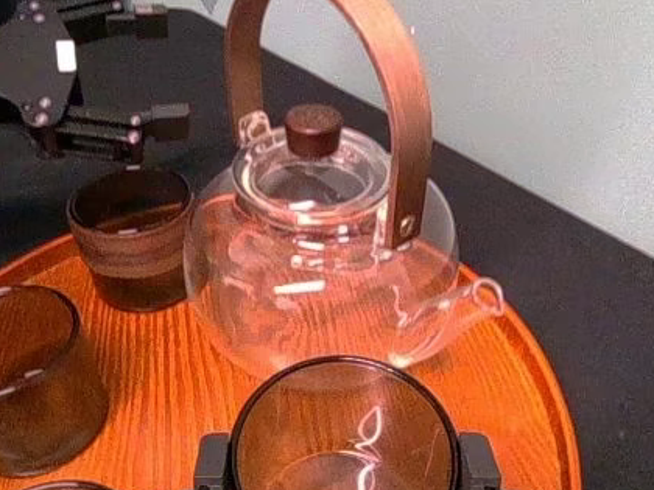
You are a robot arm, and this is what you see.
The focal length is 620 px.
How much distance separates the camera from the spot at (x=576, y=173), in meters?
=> I'd say 0.425 m.
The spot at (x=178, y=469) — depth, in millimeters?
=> It's about 270 mm away.
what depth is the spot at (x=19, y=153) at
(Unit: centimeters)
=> Close to 51.0 cm.
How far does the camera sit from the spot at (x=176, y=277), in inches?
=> The spot at (x=176, y=277) sits about 13.5 in away.
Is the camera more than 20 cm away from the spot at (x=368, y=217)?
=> yes
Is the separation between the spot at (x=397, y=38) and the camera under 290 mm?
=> yes
